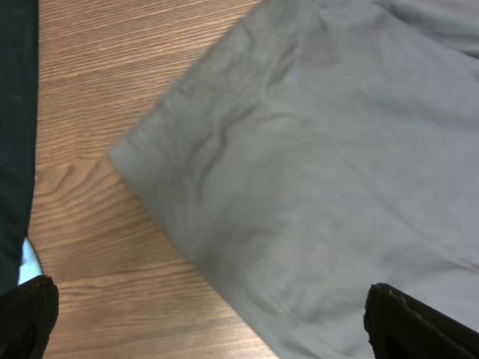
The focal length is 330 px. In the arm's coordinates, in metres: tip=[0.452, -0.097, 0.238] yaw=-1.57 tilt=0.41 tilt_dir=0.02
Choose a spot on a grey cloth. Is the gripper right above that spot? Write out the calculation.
Grey cloth: at (324, 161)
Where the gripper would land: (214, 202)
Offset right in the image: about 0.114 m
Offset up in the image: about 0.045 m
Image right, in the arm's axes = (cos(yaw), sin(yaw)) = (cos(-1.57), sin(-1.57)) = (0.001, -1.000)
Image up, in the arm's axes = (-sin(yaw), cos(yaw)) = (1.000, 0.001)
Move = offset right * image right + offset up * image up = 0.114 * (0.001, -1.000) + 0.045 * (1.000, 0.001) = (0.045, -0.114) m
Goal = tip + move = (0.452, -0.097) + (0.045, -0.114) = (0.497, -0.211) m
Length of the move = sqrt(0.045^2 + (-0.114)^2) = 0.123 m
Lined up (within 0.02 m)? 0.123 >= 0.02, so no
